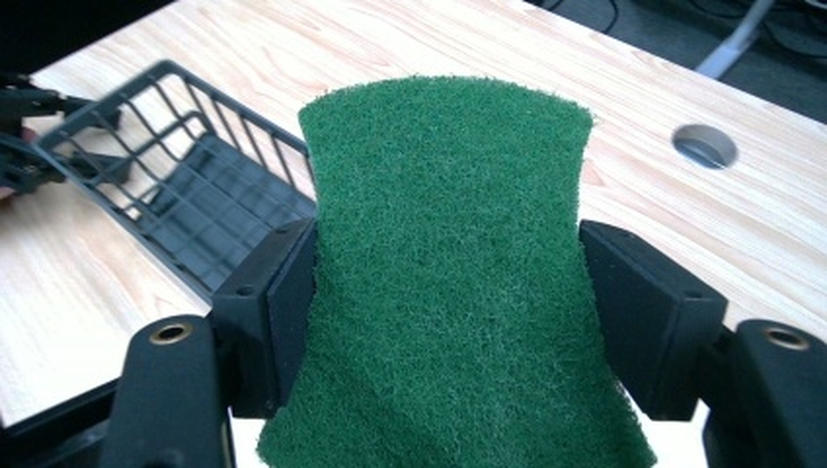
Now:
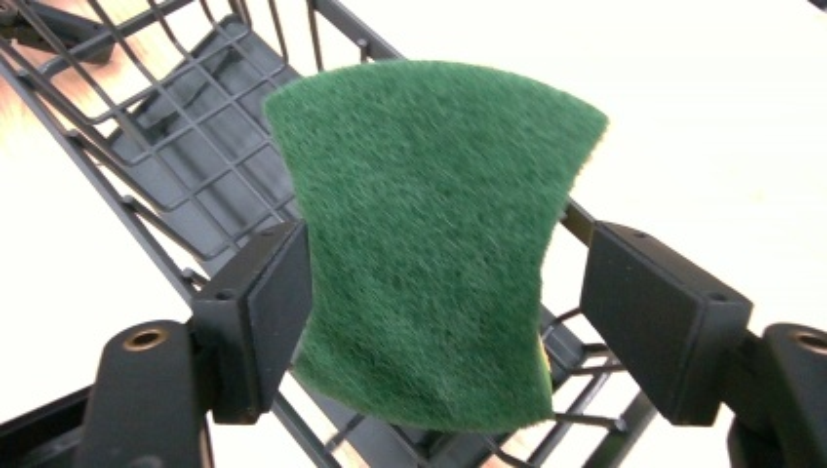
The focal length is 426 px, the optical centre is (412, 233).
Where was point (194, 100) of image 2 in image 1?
[185, 188]
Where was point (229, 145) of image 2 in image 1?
[208, 211]
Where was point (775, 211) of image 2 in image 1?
[610, 191]
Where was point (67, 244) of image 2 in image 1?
[107, 298]
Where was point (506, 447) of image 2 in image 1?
hidden
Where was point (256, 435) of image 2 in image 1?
hidden
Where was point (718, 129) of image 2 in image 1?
hidden
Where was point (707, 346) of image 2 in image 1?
on the gripper
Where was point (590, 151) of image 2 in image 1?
moved
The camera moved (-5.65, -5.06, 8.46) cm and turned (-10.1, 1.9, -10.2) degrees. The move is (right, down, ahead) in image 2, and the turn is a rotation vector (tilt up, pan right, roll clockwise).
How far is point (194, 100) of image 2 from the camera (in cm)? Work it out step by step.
In image 1: (185, 188)
Lens distortion: small
With the camera's turn undone = (185, 188) rotated by (10.1, -1.9, 10.2) degrees = (175, 64)
Parallax in y = 64 - 100 = -36 px
Pixels from centre = 64 - 233 = -169 px
Depth = (focal length · move down - pixels from centre · move ahead) / parallax = (426 · (-5.06) - (-169) · 8.46) / (-36) = (-2155.56 - (-1429.74)) / (-36) = -725.82 / (-36) = 20.2 cm
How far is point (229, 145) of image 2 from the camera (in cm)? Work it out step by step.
In image 1: (208, 211)
Lens distortion: small
With the camera's turn undone = (208, 211) rotated by (10.1, -1.9, 10.2) degrees = (198, 94)
Parallax in y = 94 - 145 = -51 px
Pixels from centre = 94 - 233 = -139 px
Depth = (focal length · move down - pixels from centre · move ahead) / parallax = (426 · (-5.06) - (-139) · 8.46) / (-51) = (-2155.56 - (-1175.94)) / (-51) = -979.62 / (-51) = 19.2 cm
